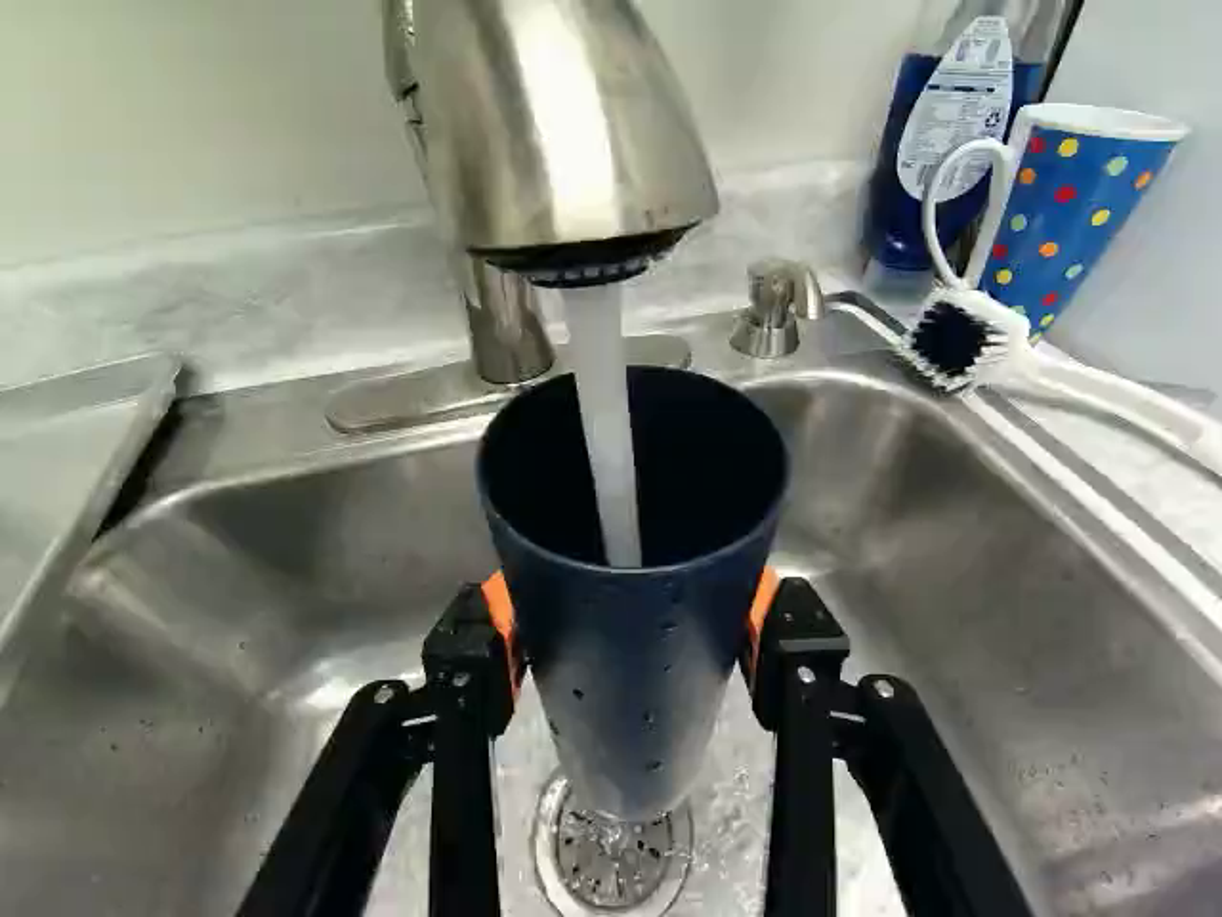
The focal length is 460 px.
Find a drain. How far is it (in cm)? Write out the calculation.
Pixel: (600, 864)
Opposite edges: (533, 837), (687, 874)
Span in pixels = sqrt((687 - 533)**2 + (874 - 837)**2) = 158 px
True span ~ 11.0 cm
Distance = focal length * true span / span in pixels = 460 * 11.0 / 158 = 32.0 cm
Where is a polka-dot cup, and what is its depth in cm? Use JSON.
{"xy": [1075, 170], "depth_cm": 25.1}
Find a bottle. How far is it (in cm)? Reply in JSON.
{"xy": [974, 65], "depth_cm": 28.4}
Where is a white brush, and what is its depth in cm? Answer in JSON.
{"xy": [965, 342], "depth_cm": 28.2}
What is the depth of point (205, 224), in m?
0.307
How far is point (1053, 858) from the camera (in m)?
0.263
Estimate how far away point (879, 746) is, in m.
0.109
